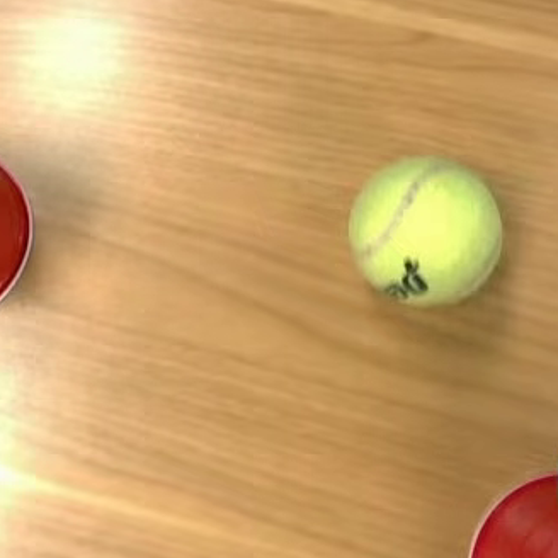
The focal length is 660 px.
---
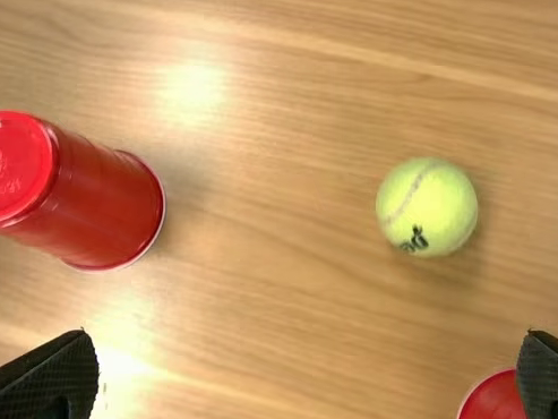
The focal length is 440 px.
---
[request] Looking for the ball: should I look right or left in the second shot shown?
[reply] right
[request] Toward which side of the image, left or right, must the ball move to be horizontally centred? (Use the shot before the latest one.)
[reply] left
